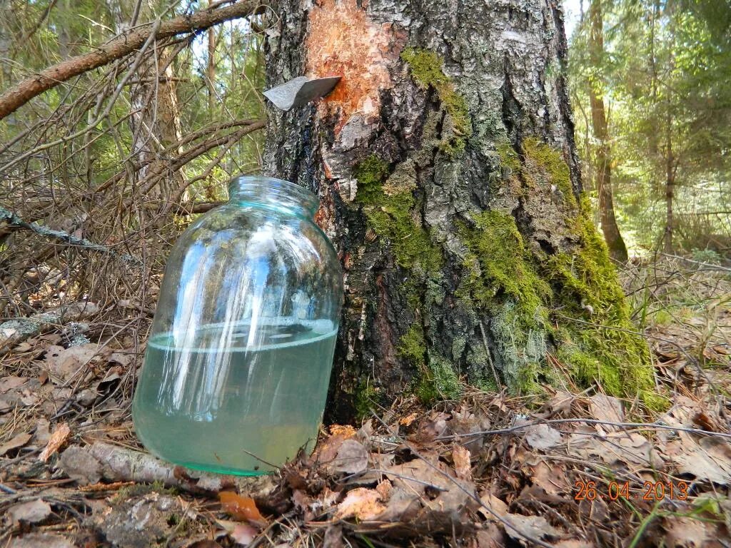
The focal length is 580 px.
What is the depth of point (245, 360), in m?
0.45
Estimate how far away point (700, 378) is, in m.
0.52
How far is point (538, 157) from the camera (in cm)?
51.6
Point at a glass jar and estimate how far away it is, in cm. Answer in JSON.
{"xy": [242, 335], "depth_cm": 46.0}
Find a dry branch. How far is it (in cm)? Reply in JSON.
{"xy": [150, 471], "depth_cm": 41.2}
